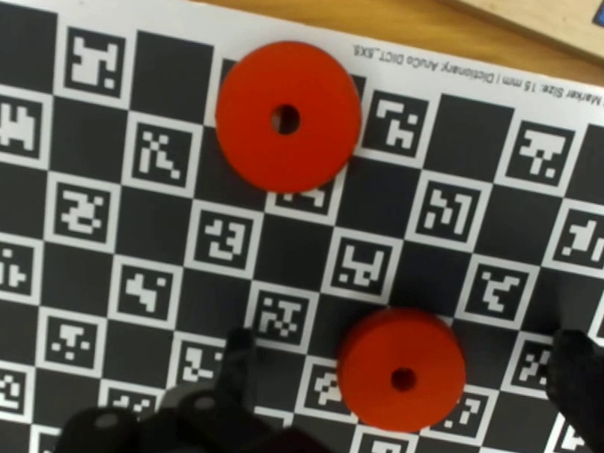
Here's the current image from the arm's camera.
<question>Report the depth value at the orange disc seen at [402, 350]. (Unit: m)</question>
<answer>That's 0.150 meters.</answer>
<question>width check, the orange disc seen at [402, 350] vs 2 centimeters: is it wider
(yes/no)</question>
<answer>Yes</answer>
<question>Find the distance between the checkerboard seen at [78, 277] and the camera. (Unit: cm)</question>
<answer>It's about 16.0 centimeters away.</answer>
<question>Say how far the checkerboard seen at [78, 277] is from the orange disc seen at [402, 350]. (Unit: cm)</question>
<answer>Somewhere around 9.5 centimeters.</answer>
